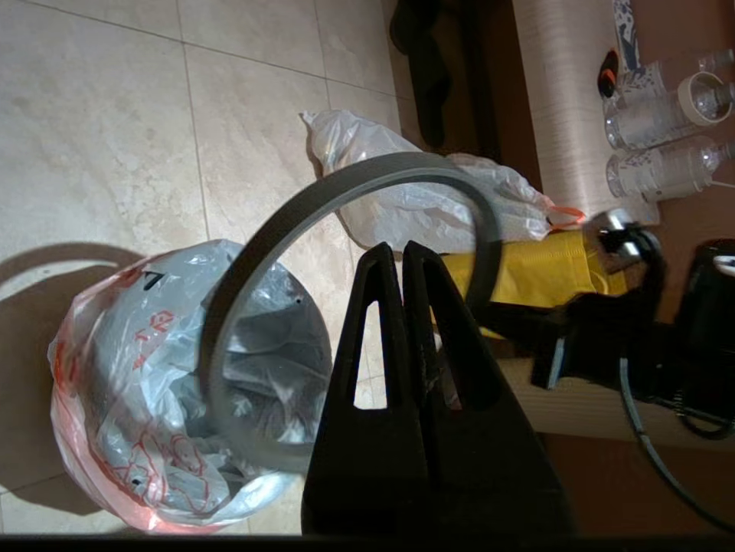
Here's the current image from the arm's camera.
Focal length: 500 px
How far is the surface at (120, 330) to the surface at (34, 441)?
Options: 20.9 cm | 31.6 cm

31.6 cm

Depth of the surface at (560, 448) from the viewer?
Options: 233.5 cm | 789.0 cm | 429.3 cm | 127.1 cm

127.1 cm

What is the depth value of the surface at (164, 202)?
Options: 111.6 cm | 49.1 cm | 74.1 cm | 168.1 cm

74.1 cm

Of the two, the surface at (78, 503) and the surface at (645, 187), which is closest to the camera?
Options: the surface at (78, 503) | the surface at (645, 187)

the surface at (78, 503)

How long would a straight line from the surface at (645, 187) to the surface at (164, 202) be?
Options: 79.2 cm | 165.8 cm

79.2 cm

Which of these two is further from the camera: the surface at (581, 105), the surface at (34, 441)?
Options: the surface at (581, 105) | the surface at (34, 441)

the surface at (581, 105)

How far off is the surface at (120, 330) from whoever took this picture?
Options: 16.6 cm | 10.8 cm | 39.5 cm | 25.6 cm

39.5 cm

